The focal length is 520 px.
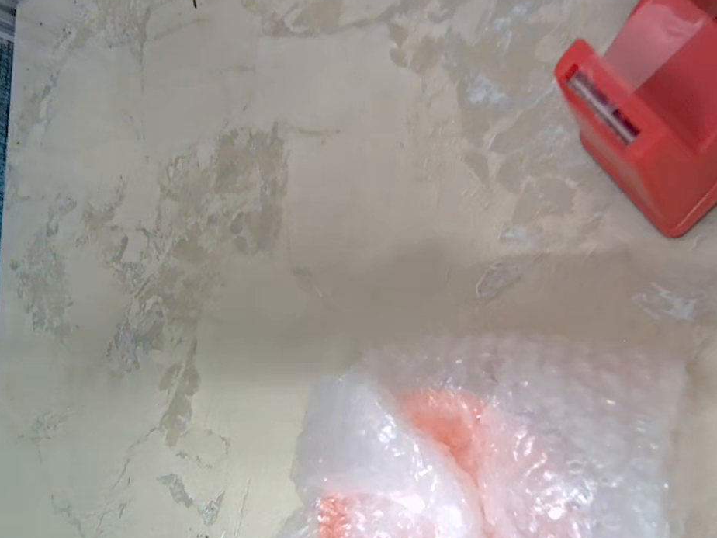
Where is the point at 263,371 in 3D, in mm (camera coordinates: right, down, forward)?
(-57, 62, 346)

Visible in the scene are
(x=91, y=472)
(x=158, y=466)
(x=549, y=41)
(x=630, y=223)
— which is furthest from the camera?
(x=91, y=472)

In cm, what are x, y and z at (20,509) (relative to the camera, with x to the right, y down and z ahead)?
(-30.9, 21.4, 54.3)

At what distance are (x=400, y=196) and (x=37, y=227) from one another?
0.44 metres

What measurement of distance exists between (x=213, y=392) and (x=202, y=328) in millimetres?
44

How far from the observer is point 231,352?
0.37 m

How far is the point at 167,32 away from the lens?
0.47 m

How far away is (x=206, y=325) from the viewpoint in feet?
1.28

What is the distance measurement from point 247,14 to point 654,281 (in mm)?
328

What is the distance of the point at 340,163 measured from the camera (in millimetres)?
325

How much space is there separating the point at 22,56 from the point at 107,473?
1.448 ft

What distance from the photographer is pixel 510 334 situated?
237 millimetres

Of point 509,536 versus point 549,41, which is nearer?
point 509,536

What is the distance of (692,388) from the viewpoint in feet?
0.60

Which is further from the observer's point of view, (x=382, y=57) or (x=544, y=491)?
(x=382, y=57)

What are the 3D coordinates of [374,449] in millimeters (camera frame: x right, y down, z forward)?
(7, 64, 196)

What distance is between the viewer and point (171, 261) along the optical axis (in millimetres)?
428

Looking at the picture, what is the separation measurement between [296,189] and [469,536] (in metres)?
0.23

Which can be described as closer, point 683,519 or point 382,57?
point 683,519

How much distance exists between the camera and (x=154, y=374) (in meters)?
0.42

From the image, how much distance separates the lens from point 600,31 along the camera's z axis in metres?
0.23

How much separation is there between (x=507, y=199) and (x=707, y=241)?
9.2cm

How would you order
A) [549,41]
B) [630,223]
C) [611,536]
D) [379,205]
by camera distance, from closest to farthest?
[611,536] → [630,223] → [549,41] → [379,205]
